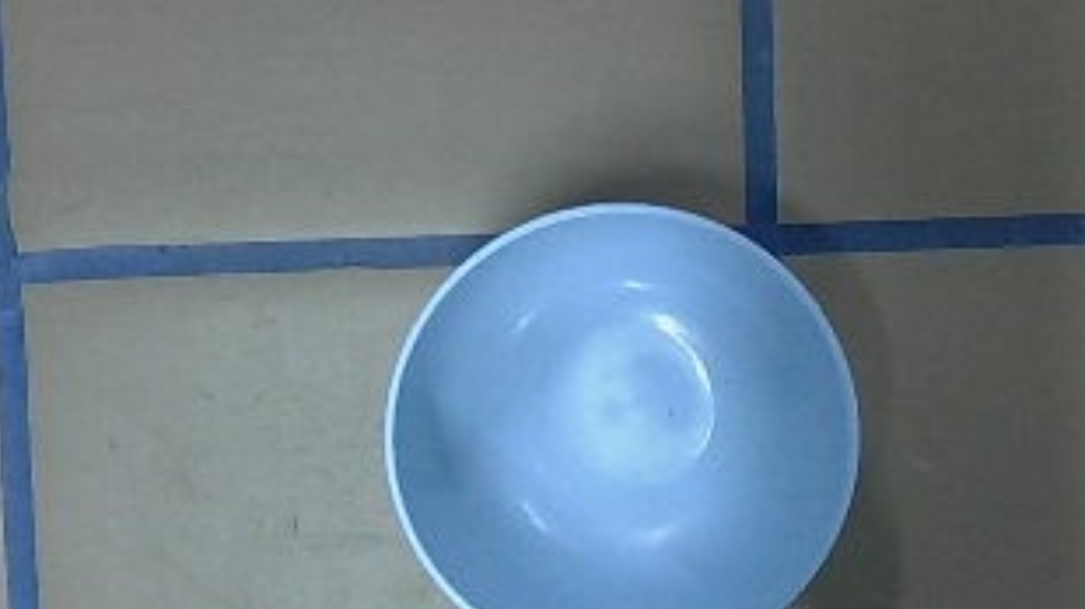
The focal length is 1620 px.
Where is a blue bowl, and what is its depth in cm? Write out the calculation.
Location: (621, 421)
Edges: (386, 437), (855, 437)
Size in the image = 855 - 386 = 469 px
True size ≈ 13.8 cm
Distance = focal length × true size / size in the image = 1620 × 13.8 / 469 = 47.7 cm
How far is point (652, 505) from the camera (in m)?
0.52
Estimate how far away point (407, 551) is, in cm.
52.6
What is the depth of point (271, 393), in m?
0.52
